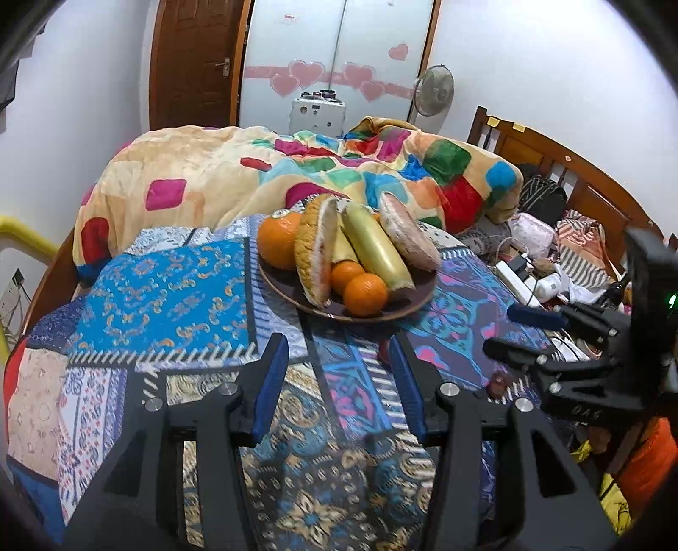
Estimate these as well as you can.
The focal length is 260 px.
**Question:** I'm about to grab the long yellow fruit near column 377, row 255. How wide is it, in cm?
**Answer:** 3 centimetres or so.

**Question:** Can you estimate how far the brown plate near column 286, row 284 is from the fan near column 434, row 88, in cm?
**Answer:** Just about 185 centimetres.

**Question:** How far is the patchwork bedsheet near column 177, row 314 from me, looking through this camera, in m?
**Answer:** Around 0.21 metres.

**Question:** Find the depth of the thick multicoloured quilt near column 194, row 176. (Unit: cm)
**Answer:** I'd estimate 48 centimetres.

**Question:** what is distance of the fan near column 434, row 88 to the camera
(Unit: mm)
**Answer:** It's about 1373 millimetres away.

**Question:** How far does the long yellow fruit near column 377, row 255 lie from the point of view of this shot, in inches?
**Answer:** The depth is 9 inches.

